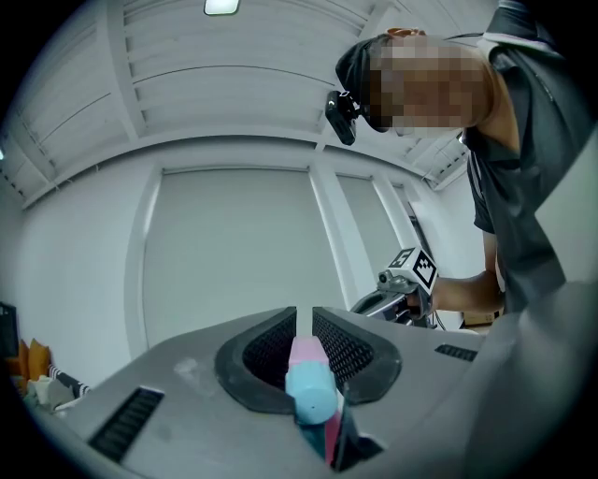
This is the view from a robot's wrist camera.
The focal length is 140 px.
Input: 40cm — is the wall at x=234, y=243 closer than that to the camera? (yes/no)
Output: no
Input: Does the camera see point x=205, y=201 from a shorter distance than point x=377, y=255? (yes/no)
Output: yes
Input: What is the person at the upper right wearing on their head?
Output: A dark cap with a small camera-like device
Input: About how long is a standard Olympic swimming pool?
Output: 50 metres
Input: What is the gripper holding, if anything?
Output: It seems to be holding a small pink and light blue object between its dark, textured jaws.
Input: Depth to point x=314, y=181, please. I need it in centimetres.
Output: approx. 137.3cm
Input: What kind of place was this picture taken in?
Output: It is an indoor room with white walls and a white ceiling with exposed beams.
